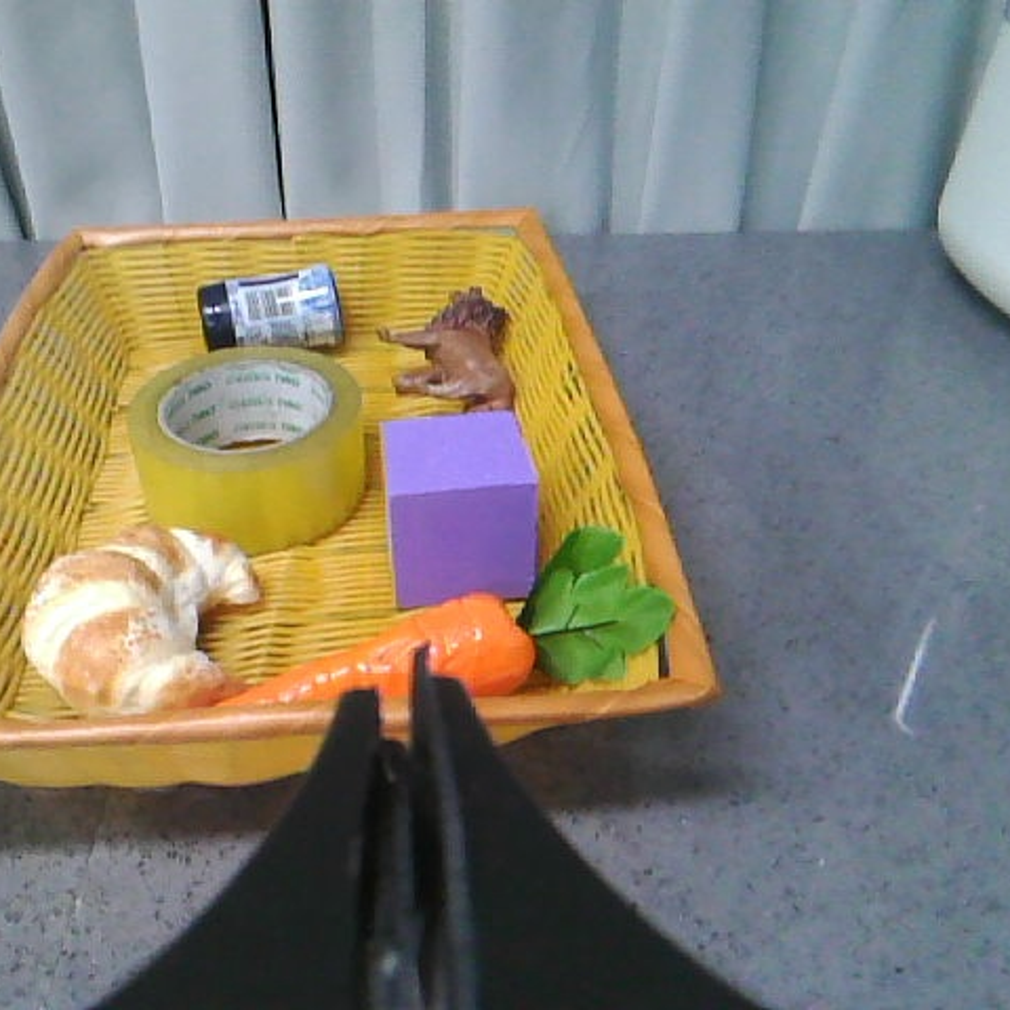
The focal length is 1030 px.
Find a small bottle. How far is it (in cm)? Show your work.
Pixel: (270, 308)
Edge pixels: (204, 326), (339, 304)
Size in pixels = √((339 − 204)² + (326 − 304)²) = 137 px
Real size ≈ 7.7 cm
Distance from the camera = focal length × real size ÷ size in pixels = 1030 × 7.7 ÷ 137 = 57.9 cm
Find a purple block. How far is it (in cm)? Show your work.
Pixel: (459, 506)
Edge pixels: (388, 514), (537, 501)
Size in pixels = √((537 − 388)² + (514 − 501)²) = 150 px
Real size ≈ 6.0 cm
Distance from the camera = focal length × real size ÷ size in pixels = 1030 × 6.0 ÷ 150 = 41.2 cm
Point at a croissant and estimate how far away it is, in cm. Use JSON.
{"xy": [135, 613], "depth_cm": 37.5}
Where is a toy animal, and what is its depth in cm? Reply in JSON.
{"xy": [449, 352], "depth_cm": 56.3}
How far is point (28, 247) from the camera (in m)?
0.78
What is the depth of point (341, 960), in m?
0.07
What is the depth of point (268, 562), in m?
0.47
